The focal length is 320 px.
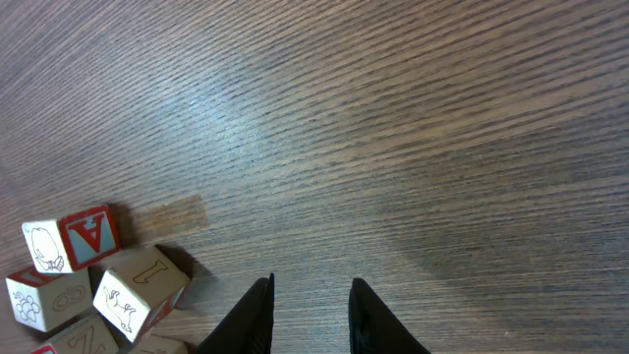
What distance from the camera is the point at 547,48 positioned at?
0.098 metres

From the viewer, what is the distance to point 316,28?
0.121 m

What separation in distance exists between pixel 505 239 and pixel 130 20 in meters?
0.187

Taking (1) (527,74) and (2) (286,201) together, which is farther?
(2) (286,201)

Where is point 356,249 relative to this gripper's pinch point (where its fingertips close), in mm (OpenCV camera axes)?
(19, -4, 42)

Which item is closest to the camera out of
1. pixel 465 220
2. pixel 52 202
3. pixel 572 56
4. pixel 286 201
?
pixel 572 56

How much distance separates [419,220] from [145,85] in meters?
0.141

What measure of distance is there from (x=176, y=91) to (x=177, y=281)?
0.098 m

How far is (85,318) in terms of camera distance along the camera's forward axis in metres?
0.207

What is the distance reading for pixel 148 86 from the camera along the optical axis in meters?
0.155

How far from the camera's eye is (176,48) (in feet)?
0.475

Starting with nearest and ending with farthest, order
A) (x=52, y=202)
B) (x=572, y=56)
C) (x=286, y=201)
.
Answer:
(x=572, y=56), (x=286, y=201), (x=52, y=202)

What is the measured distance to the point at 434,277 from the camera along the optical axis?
5.02 inches

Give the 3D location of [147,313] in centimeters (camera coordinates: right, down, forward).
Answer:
(-7.7, 6.5, 14.9)

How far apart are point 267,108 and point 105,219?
121 millimetres

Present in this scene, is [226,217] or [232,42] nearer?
[232,42]

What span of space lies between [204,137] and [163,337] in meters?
0.133

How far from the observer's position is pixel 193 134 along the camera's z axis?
152 millimetres

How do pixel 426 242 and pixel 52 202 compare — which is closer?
pixel 426 242

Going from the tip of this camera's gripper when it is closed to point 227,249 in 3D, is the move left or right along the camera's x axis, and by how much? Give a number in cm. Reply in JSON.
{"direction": "left", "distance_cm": 4.2}

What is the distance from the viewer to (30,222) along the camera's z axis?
165mm

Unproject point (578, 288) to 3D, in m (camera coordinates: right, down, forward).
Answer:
(0.094, 0.039, 0.110)

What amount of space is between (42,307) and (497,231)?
0.783 feet

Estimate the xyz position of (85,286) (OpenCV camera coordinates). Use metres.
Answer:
(-0.146, 0.071, 0.203)

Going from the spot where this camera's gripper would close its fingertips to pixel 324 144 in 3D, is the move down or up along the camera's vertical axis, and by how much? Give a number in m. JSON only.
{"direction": "up", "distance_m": 0.048}

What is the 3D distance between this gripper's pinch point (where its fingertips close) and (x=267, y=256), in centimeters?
6.2

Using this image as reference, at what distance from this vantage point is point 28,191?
0.689 feet
